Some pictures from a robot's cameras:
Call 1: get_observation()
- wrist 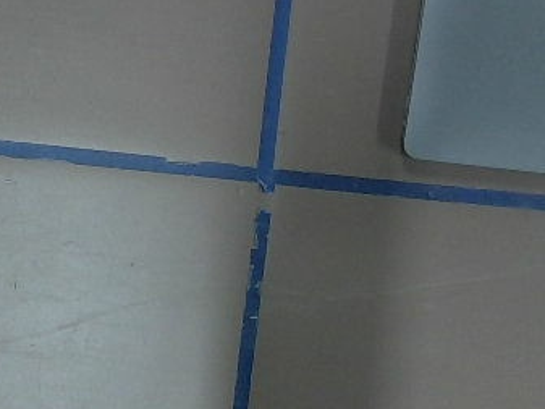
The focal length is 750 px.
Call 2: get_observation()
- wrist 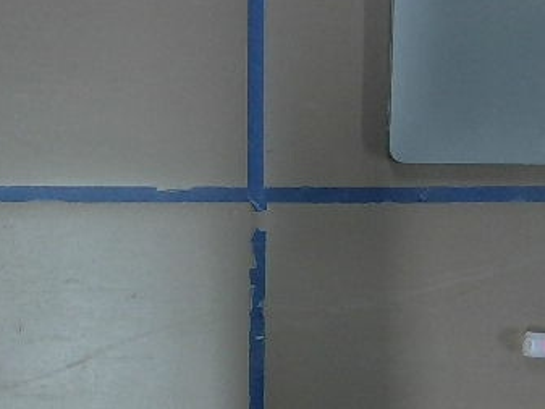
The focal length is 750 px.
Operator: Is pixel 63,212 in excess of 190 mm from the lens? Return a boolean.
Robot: true
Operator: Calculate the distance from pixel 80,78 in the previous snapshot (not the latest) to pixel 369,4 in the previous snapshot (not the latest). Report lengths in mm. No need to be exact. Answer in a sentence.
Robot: The direct distance between pixel 80,78 in the previous snapshot (not the latest) and pixel 369,4 in the previous snapshot (not the latest) works out to 182 mm.
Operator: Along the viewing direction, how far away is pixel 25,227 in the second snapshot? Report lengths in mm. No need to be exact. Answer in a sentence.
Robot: Pixel 25,227 in the second snapshot lies at roughly 464 mm from the camera.
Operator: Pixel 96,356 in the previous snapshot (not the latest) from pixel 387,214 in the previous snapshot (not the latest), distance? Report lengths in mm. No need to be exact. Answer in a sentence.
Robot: The estimated distance from pixel 387,214 in the previous snapshot (not the latest) to pixel 96,356 in the previous snapshot (not the latest) is 207 mm.
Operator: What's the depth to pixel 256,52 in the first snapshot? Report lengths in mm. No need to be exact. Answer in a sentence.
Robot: In camera coordinates, pixel 256,52 in the first snapshot has a depth of 465 mm.
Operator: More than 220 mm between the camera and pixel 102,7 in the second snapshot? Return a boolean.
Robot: true
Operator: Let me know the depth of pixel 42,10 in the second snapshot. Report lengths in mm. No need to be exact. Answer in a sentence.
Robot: Relative to the camera, pixel 42,10 in the second snapshot sits at a depth of 460 mm.
